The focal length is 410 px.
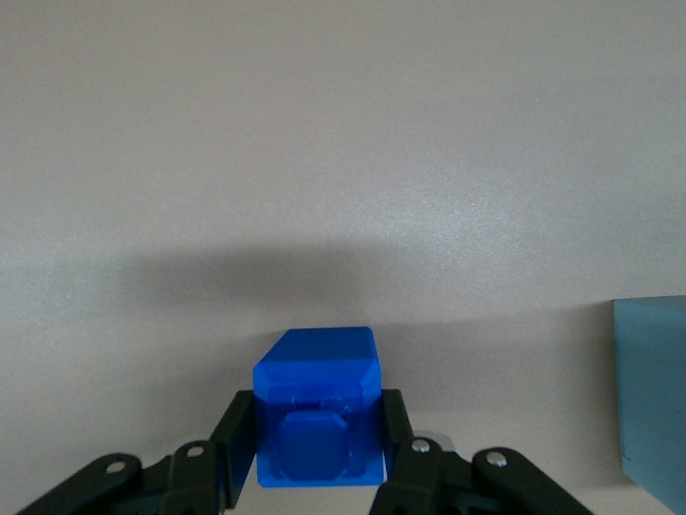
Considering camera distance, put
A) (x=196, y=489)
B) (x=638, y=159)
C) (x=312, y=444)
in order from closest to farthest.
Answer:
(x=196, y=489) → (x=312, y=444) → (x=638, y=159)

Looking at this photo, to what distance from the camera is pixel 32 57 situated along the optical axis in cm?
22.4

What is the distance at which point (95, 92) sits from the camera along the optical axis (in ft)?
0.732

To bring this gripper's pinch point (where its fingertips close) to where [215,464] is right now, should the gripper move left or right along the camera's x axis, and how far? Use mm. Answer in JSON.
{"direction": "left", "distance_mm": 24}

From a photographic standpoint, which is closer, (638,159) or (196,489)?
(196,489)

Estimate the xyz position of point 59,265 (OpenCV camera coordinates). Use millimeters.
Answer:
(-157, 4, 222)

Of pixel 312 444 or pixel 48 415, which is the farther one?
pixel 48 415

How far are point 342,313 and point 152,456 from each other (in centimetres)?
12.8

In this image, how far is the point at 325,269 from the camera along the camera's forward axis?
0.219 metres

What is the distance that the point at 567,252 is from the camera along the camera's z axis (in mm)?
217

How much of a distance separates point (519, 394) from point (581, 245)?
0.280 ft

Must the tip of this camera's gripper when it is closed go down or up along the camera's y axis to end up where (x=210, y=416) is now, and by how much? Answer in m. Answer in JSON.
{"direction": "down", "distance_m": 0.032}

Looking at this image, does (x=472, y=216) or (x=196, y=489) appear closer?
(x=196, y=489)

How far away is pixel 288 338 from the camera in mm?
197

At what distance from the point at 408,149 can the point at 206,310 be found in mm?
138

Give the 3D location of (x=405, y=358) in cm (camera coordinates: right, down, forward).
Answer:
(3.1, 5.3, 21.8)

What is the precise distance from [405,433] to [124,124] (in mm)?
212

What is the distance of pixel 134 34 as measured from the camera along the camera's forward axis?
0.732ft

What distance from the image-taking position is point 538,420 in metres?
0.216

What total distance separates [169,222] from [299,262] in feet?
0.241

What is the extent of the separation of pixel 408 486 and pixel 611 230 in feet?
0.633

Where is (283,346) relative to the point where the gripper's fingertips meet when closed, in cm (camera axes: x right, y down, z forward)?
(-1.9, -1.5, 2.7)

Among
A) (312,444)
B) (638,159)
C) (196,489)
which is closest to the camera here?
(196,489)

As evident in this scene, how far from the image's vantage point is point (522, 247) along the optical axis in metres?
0.217

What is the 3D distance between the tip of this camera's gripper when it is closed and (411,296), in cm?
8.4

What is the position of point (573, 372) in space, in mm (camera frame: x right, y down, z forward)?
(119, 60, 215)

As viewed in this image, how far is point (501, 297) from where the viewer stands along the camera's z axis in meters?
0.217
